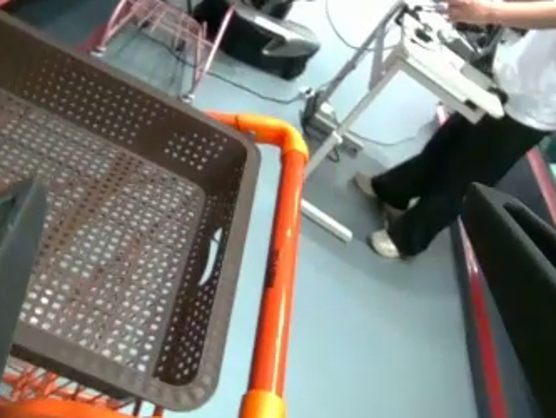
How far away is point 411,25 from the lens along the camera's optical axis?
1.747 meters

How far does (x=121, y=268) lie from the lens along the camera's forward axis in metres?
0.520

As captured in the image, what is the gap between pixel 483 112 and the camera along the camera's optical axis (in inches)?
65.88

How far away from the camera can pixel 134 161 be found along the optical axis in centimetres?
62.5

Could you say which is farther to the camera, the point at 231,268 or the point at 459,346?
the point at 459,346

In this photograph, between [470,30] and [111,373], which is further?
[470,30]

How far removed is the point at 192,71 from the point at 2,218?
6.381 ft

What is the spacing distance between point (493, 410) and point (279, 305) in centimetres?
159.4

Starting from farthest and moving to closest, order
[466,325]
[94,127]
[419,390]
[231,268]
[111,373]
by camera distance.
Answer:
[466,325]
[419,390]
[94,127]
[231,268]
[111,373]

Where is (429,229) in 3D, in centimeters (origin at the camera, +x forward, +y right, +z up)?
(203.7, 53.4, -7.5)

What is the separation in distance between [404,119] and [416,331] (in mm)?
1348

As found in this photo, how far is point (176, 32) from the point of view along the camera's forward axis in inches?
76.76

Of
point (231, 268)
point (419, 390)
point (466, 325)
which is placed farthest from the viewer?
point (466, 325)

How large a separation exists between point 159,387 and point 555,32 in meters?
1.576

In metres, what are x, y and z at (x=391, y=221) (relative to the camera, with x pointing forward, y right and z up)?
(2.259, 0.443, -0.051)

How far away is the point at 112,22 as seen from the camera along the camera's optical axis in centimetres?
161.2

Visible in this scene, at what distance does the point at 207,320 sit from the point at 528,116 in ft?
4.902

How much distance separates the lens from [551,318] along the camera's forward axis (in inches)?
3.79

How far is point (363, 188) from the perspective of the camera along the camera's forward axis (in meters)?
2.334

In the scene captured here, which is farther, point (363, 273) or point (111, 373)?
point (363, 273)

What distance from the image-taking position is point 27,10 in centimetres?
155.7

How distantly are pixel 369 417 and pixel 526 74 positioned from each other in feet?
3.503

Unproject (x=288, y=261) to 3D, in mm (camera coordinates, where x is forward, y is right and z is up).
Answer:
(491, 7, -47)
